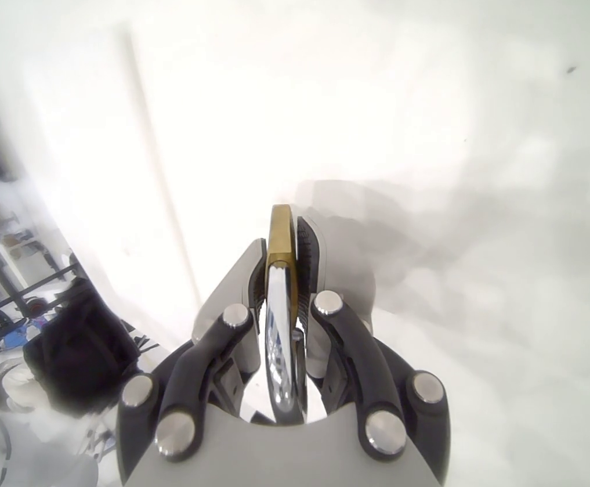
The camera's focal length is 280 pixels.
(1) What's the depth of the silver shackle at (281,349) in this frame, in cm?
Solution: The depth is 8.5 centimetres.
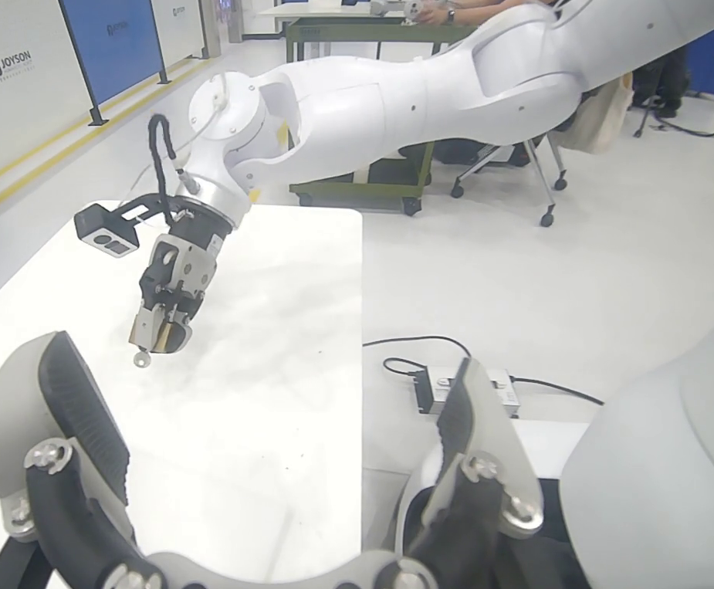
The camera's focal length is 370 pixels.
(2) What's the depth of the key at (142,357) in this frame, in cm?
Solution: The depth is 34.9 centimetres.
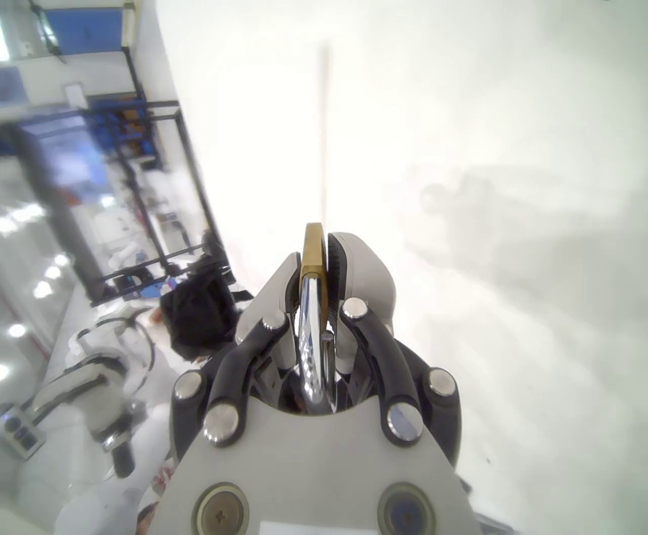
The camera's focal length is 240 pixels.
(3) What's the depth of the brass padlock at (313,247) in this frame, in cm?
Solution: The depth is 9.7 centimetres.
